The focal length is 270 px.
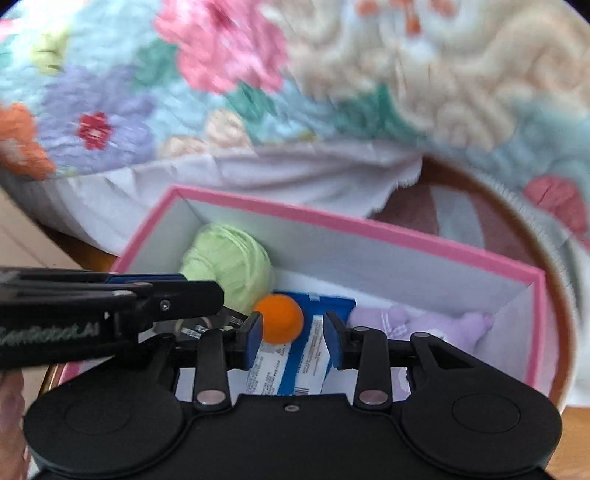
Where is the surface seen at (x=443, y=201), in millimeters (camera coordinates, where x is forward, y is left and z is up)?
(217, -135, 48)

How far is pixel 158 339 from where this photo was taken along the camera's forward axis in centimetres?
8.5

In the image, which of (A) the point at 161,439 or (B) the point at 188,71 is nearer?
(A) the point at 161,439

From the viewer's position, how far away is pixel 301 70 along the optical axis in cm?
12.9

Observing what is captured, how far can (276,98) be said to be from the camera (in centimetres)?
16.8

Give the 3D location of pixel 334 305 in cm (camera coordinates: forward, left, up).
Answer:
(22.6, -3.4, -4.2)

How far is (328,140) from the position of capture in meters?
0.187

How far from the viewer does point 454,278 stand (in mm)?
155

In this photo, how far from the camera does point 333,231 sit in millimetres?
174

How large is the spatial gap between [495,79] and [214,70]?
0.648ft

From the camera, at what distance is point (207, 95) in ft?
0.647

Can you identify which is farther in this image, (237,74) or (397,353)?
(237,74)

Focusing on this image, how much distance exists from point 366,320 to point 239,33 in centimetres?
22.6

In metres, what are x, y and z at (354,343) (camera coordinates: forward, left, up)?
(0.100, -0.023, -0.034)

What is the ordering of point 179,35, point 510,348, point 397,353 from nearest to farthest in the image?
point 397,353 < point 510,348 < point 179,35

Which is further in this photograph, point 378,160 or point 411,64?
point 378,160

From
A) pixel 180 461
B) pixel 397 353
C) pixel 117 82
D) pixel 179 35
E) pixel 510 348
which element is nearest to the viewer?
pixel 180 461

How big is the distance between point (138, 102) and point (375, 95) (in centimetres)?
21.6

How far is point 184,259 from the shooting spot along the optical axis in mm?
225

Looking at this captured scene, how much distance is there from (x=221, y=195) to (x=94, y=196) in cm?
21.3

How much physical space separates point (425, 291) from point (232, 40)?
0.225m

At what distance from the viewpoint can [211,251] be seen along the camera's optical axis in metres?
0.217

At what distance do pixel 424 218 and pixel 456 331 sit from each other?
4.54 inches
